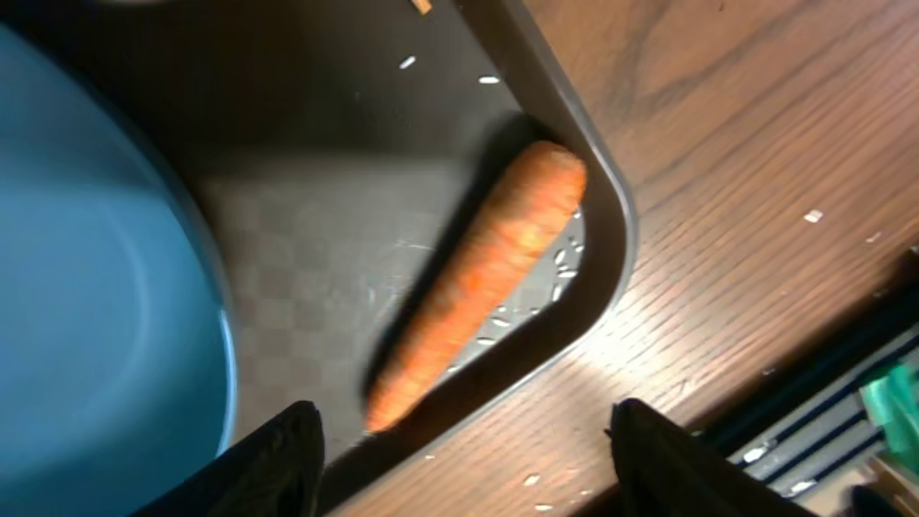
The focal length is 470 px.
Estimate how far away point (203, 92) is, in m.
0.145
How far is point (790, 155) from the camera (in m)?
0.187
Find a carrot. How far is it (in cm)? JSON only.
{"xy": [534, 198], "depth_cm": 15.7}
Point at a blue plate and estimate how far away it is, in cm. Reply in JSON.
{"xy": [119, 374], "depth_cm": 16.7}
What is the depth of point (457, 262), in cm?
17.1
